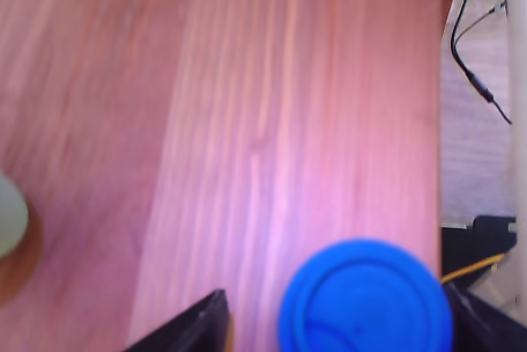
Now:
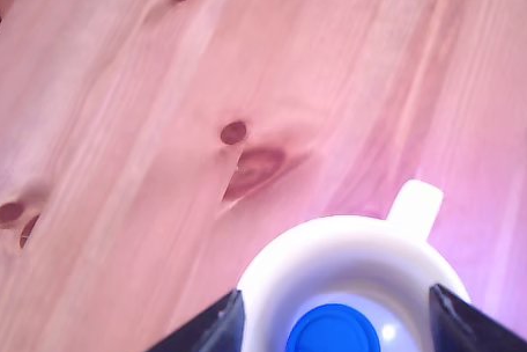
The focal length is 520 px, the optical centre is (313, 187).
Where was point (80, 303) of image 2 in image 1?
out of view
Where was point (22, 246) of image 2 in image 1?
out of view
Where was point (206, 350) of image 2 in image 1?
on the gripper
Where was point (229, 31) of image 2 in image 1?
out of view
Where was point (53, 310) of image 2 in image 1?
out of view
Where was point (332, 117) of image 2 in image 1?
out of view
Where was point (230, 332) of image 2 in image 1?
on the gripper
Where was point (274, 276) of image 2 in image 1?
out of view
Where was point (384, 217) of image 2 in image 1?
out of view
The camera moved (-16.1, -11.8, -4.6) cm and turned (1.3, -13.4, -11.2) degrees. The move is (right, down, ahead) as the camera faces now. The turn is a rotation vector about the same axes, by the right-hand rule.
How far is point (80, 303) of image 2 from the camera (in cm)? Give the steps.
Match in image 1: out of view, so can't triangulate
Estimated depth ≈ 26.6 cm
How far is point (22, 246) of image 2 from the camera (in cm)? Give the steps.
Match in image 1: out of view, so can't triangulate
Estimated depth ≈ 28.1 cm
